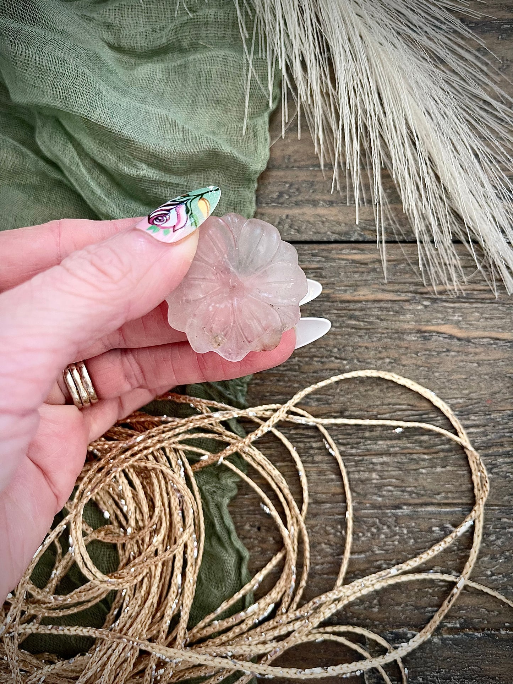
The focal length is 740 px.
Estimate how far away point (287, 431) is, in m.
0.275
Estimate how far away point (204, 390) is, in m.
0.274
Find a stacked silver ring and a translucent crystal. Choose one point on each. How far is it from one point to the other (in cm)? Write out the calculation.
Stacked silver ring: pixel (79, 385), depth ≈ 24.6 cm
Translucent crystal: pixel (239, 289), depth ≈ 22.4 cm
Difference in the image plane ≈ 6.2 cm
Depth difference = 24.6 - 22.4 = 2.2 cm
Total distance = √(difference in the image plane² + depth difference²) = √(6.2² + 2.2²) = 6.6 cm
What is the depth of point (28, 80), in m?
0.250
